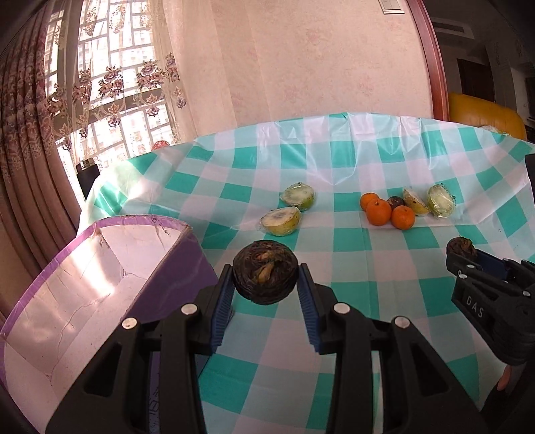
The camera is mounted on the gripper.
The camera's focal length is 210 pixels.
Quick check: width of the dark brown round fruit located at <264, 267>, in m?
0.036

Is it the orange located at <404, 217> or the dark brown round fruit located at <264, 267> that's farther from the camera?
orange

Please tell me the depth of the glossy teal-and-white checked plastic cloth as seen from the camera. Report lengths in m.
0.144

